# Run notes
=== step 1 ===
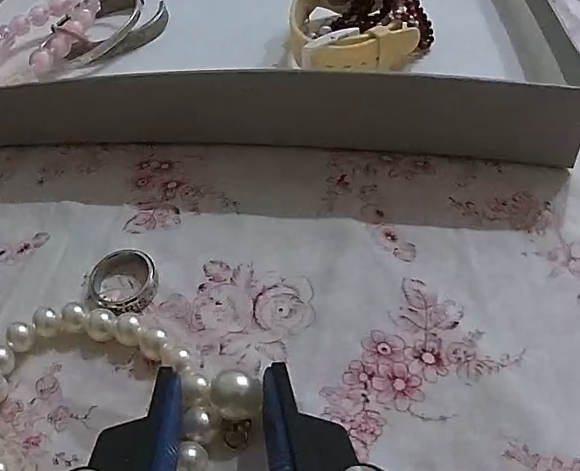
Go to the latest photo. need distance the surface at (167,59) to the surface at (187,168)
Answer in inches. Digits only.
3.3
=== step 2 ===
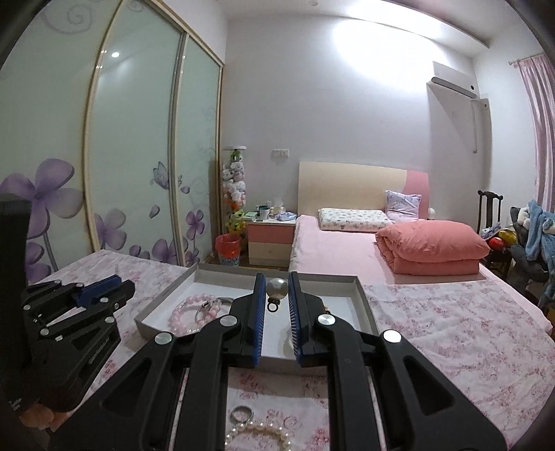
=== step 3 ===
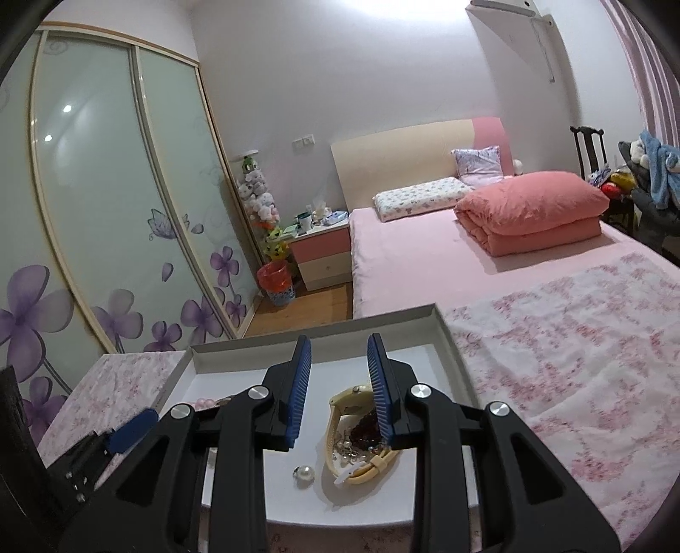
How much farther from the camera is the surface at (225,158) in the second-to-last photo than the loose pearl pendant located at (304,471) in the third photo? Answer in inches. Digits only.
78.5
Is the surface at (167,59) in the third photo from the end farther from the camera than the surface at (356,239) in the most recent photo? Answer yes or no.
No
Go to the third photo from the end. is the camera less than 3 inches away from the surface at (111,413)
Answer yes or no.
No
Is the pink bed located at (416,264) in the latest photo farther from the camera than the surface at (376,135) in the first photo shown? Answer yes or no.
Yes
